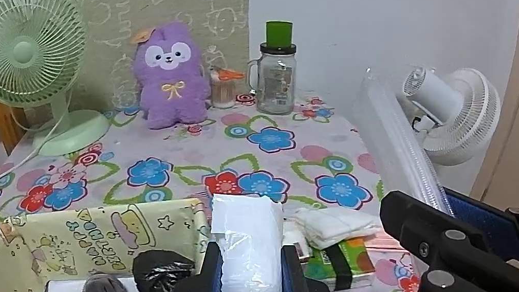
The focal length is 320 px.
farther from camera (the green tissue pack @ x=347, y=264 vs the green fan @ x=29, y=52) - The green fan
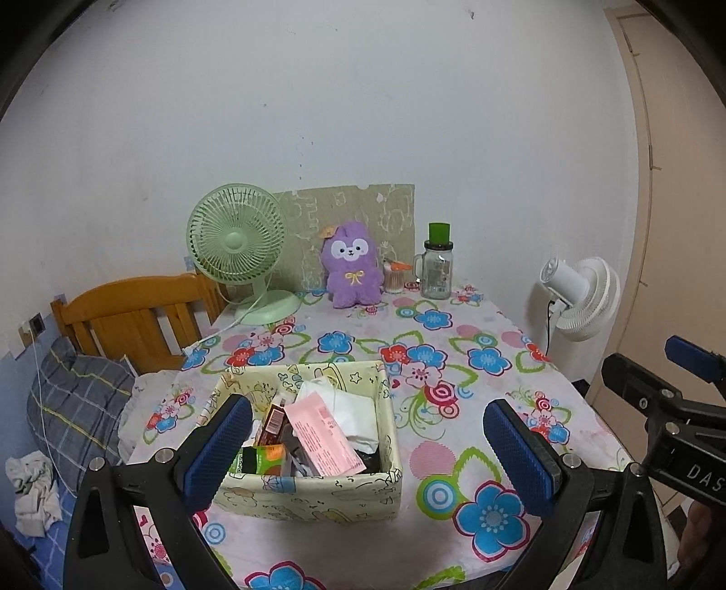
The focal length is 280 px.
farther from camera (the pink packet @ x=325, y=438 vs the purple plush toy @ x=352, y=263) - The purple plush toy
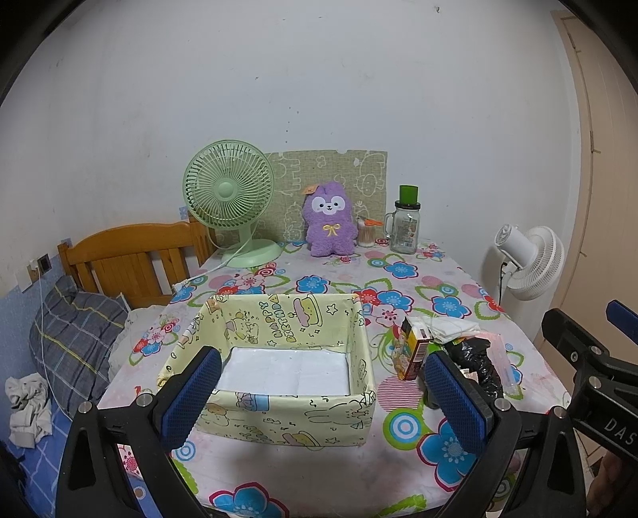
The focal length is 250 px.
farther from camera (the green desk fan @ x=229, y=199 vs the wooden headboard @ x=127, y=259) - The wooden headboard
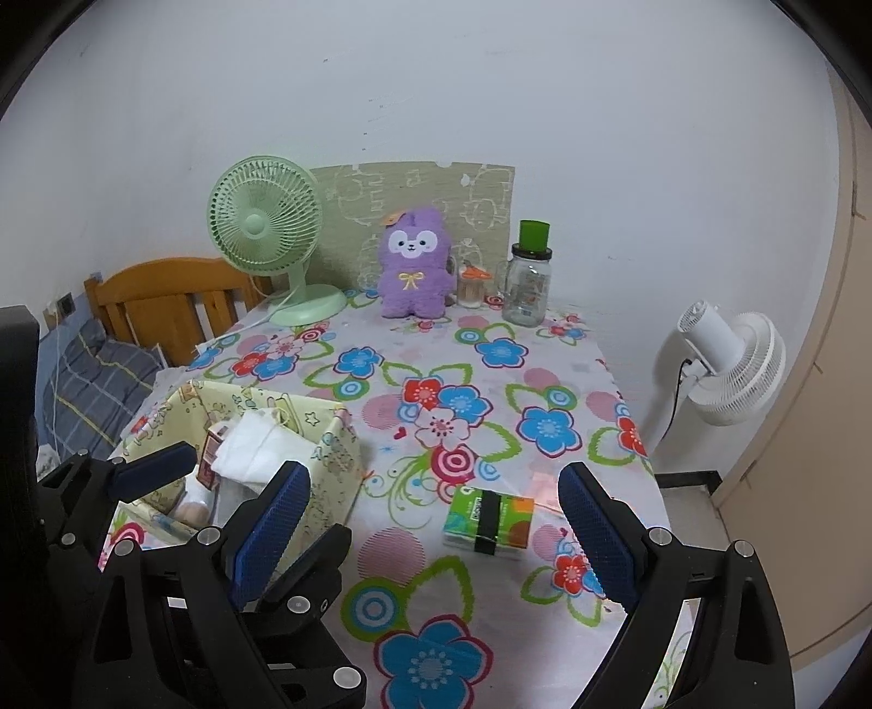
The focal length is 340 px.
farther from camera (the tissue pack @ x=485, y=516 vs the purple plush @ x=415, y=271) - The purple plush
